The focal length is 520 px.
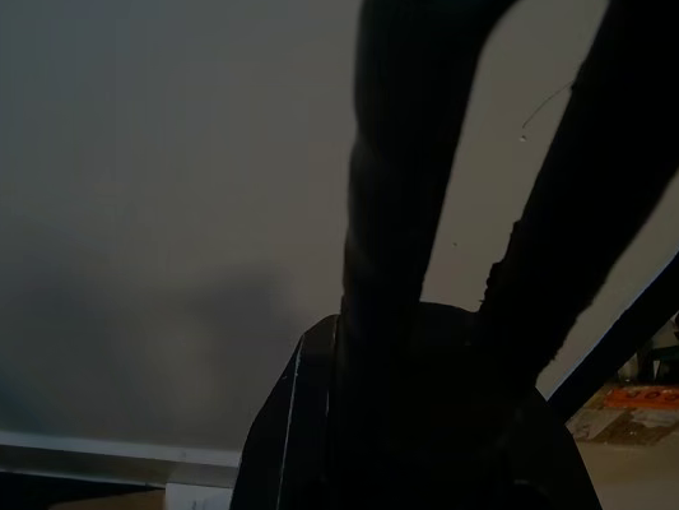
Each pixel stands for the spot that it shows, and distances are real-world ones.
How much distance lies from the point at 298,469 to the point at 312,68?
0.233m

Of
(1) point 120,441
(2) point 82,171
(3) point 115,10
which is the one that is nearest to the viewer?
(3) point 115,10

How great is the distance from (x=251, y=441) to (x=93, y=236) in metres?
0.334

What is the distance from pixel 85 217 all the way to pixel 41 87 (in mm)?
96

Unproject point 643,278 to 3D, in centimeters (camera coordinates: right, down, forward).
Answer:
(22.4, 1.7, 37.6)

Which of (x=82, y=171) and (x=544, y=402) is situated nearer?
(x=544, y=402)

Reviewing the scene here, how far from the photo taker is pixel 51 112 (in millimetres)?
293

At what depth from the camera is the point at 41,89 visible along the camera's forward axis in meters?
0.282

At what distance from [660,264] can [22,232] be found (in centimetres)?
45.0

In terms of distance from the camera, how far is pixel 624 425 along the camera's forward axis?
2.502 ft

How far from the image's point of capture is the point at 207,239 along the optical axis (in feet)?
1.177

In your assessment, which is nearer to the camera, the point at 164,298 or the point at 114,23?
the point at 114,23

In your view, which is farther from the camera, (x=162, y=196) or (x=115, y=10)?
(x=162, y=196)

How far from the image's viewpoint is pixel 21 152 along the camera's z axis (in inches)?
12.35

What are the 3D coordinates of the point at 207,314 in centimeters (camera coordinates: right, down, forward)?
(-10.7, 4.8, 42.2)

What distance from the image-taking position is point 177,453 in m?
0.636

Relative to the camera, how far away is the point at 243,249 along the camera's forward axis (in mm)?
364

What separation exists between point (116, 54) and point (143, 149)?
0.194ft

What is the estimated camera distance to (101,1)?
0.808 ft

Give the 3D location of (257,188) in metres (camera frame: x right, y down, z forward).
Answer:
(-0.051, -0.042, 0.324)

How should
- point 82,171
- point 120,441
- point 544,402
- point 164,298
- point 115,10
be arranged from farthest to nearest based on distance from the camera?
point 120,441 > point 164,298 > point 82,171 > point 115,10 > point 544,402

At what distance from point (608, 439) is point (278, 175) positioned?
0.734 metres

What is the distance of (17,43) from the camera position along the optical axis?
26.4cm
